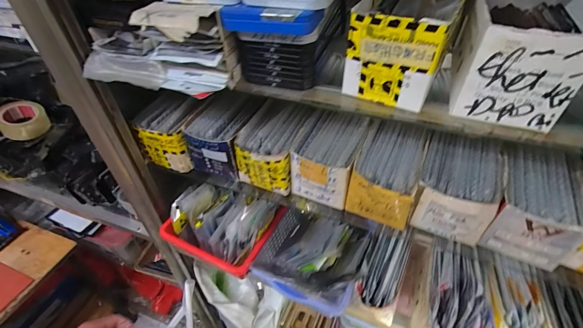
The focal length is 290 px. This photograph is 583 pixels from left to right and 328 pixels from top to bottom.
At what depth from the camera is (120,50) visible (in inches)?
15.02

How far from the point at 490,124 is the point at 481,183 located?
111 millimetres

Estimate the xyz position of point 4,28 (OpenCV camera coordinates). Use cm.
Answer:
(-45.0, -21.2, 46.0)

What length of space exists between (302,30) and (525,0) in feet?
0.929

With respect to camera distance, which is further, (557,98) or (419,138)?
(419,138)

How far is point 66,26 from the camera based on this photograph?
14.53 inches

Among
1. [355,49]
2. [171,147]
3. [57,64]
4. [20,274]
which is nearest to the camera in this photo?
[355,49]

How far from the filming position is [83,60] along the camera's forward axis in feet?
1.278

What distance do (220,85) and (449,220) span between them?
35.1 centimetres

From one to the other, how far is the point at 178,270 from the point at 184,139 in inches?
17.04

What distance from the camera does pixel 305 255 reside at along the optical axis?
0.567 metres

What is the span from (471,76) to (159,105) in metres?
0.479

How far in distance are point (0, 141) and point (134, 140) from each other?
57.3 cm

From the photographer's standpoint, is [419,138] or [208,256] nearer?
[419,138]

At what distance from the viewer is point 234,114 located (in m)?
0.517

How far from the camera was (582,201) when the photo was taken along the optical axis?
1.200 ft

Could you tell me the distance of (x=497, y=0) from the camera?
0.366 metres

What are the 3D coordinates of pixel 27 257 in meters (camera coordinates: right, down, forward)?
(-0.779, 0.276, 0.865)

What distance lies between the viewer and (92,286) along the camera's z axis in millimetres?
1302

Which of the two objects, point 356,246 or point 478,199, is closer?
point 478,199

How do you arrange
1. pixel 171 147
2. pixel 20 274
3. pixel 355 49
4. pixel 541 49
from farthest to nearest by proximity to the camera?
pixel 20 274 > pixel 171 147 > pixel 355 49 > pixel 541 49

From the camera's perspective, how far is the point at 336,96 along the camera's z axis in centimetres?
36.7

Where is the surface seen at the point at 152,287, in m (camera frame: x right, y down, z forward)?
(-0.638, 0.567, 1.344)
